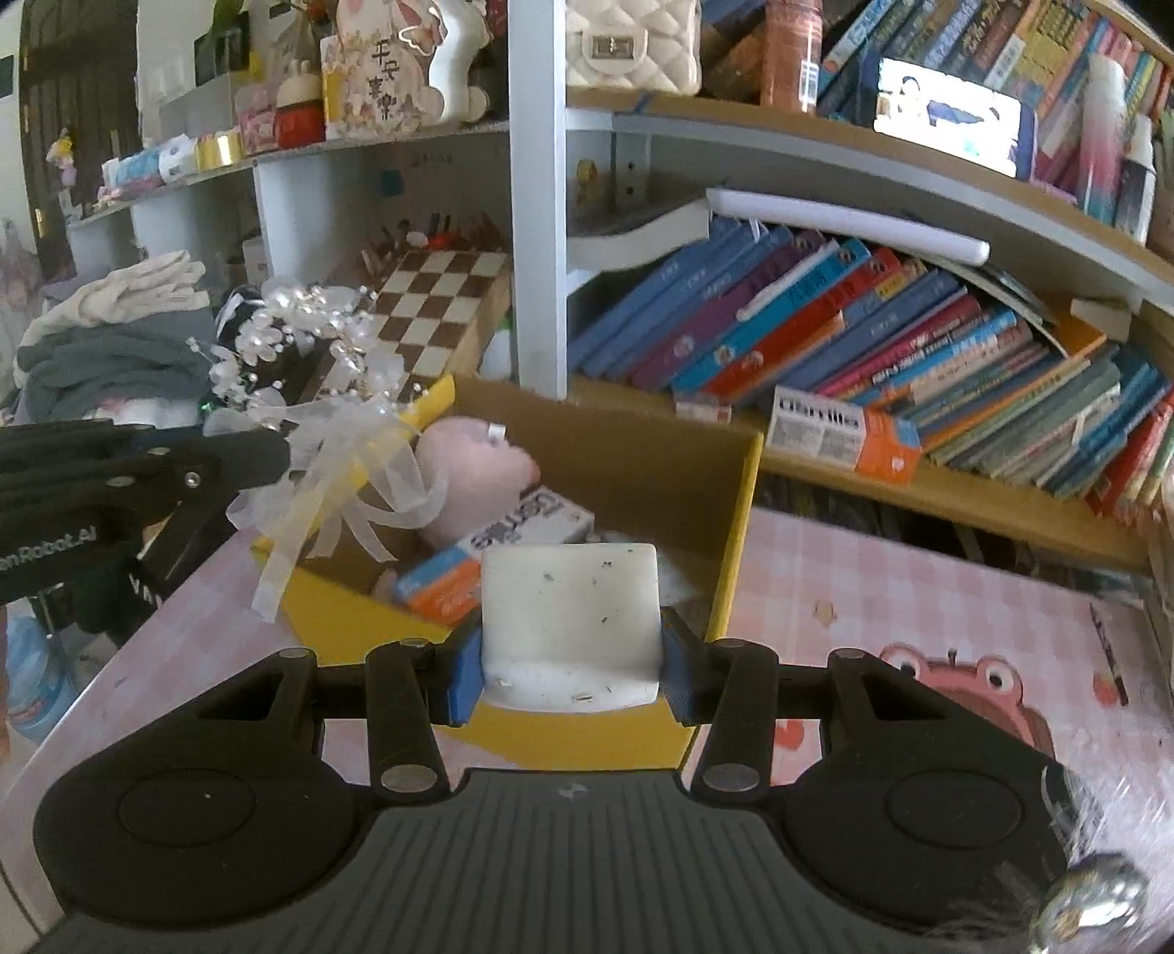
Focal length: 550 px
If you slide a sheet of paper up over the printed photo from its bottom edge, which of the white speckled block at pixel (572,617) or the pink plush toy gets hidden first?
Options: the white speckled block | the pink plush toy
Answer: the white speckled block
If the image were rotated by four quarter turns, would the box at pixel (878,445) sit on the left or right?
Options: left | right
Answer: right
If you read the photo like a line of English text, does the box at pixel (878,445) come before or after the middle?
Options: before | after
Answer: after
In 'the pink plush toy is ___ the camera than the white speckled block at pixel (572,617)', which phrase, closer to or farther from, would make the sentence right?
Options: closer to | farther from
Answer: farther from
